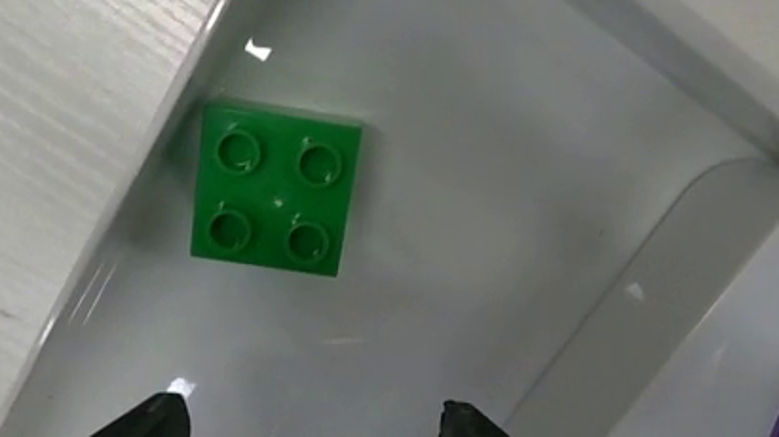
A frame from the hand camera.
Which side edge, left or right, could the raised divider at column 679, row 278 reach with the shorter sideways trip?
right

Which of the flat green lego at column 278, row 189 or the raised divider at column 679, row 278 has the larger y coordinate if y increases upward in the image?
the flat green lego

